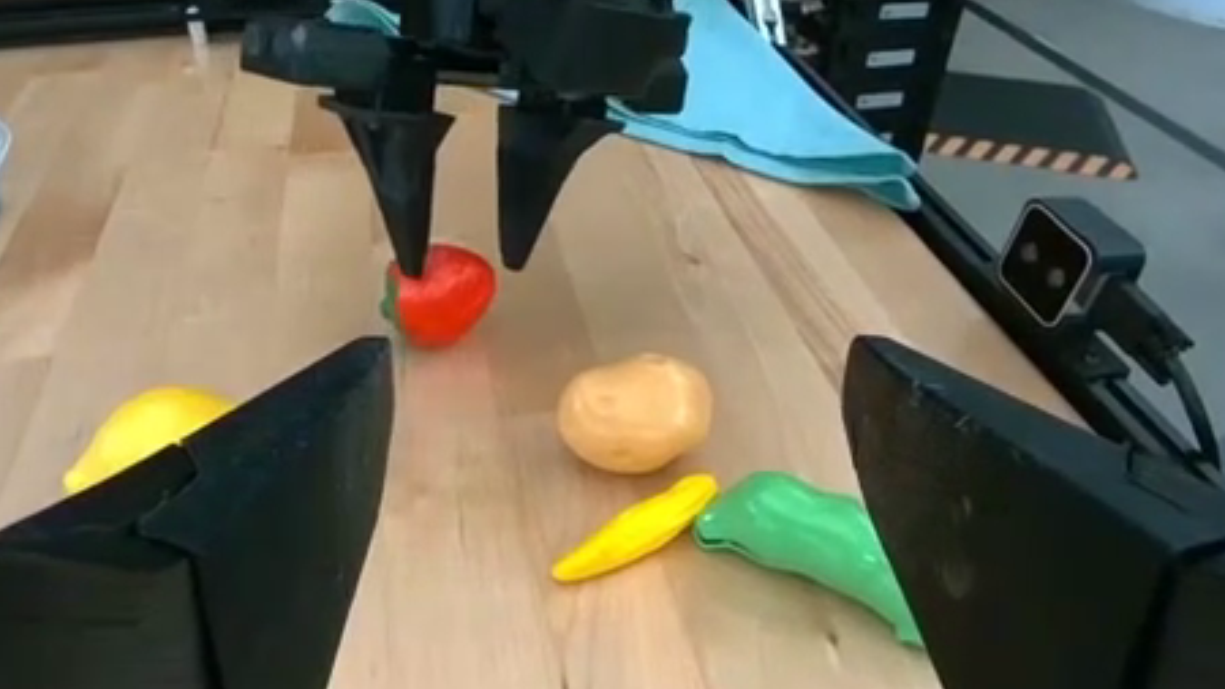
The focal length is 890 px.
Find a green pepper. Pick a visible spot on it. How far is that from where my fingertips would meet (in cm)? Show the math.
Where the fingertips would meet: pixel (621, 384), depth ~ 11.0 cm
Green pepper: pixel (798, 529), depth ~ 28.4 cm
Forward = object depth - fingertip depth = 28.4 - 11.0 = 17.4 cm
Right of the fingertips ~ 7.4 cm
Down from the fingertips ~ 7.8 cm
Distance = sqrt(forward**2 + right**2 + down**2) = sqrt(17.4**2 + 7.4**2 + 7.8**2) = 20.5 cm
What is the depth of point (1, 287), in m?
0.423
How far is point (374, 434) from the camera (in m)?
0.099
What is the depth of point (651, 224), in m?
0.466
